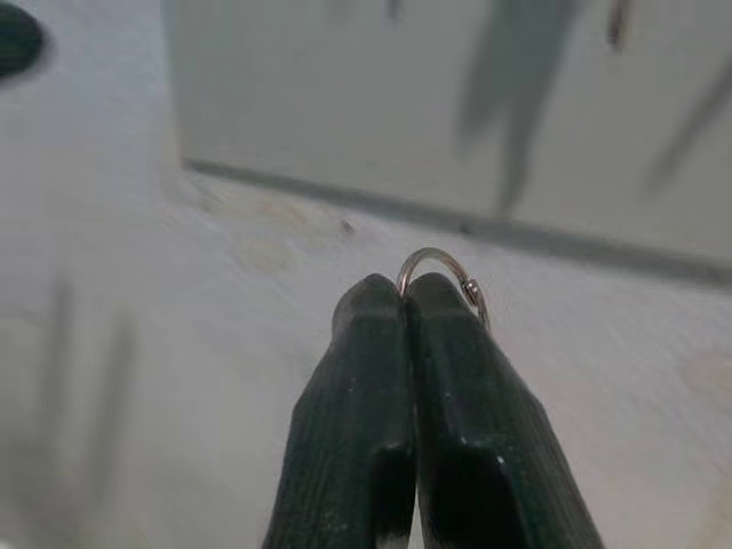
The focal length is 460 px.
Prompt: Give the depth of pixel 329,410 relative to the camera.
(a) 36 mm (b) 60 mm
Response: (b) 60 mm

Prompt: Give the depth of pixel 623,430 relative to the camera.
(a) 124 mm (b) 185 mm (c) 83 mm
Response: (b) 185 mm

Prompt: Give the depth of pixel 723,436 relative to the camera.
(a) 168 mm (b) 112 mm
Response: (a) 168 mm

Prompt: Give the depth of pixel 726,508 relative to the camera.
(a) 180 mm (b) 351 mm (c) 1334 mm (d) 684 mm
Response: (a) 180 mm

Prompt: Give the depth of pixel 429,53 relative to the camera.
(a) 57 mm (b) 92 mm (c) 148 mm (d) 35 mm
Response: (c) 148 mm

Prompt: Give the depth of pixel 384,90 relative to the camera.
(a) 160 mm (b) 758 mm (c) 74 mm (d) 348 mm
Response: (a) 160 mm

